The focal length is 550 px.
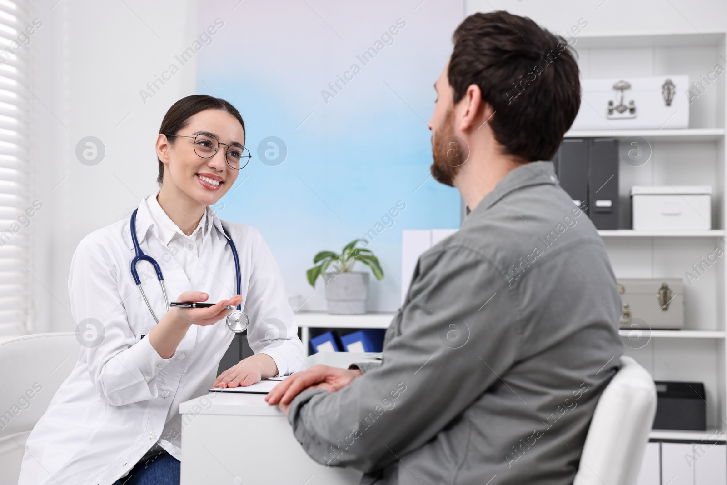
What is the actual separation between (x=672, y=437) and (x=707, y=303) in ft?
2.26

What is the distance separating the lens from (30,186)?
8.96ft

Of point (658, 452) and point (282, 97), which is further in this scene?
point (282, 97)

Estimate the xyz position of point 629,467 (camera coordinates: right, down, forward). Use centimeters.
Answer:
(35, 30, 72)

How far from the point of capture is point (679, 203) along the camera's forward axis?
245 centimetres

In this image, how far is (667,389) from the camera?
98.9 inches

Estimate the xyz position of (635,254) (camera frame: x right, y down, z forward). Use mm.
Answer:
(1329, 58, 2686)

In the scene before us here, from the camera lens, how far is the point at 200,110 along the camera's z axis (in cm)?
139

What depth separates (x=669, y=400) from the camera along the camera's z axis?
2432mm

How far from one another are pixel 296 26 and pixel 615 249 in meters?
1.99

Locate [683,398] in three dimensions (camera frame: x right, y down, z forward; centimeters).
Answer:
(141, 69, 243)

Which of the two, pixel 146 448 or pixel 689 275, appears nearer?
pixel 146 448

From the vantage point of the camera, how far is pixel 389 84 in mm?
2842

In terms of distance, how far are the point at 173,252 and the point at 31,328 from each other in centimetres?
183

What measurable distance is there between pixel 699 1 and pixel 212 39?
96.8 inches

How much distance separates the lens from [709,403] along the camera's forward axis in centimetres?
258

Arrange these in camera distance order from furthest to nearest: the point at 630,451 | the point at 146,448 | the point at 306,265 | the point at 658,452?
1. the point at 306,265
2. the point at 658,452
3. the point at 146,448
4. the point at 630,451

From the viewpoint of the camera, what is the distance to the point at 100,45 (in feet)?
9.84

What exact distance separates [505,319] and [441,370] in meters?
0.11

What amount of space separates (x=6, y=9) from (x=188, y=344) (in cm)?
222

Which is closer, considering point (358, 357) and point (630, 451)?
point (630, 451)

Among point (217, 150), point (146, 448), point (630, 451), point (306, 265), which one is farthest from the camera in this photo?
point (306, 265)

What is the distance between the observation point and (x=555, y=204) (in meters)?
0.82
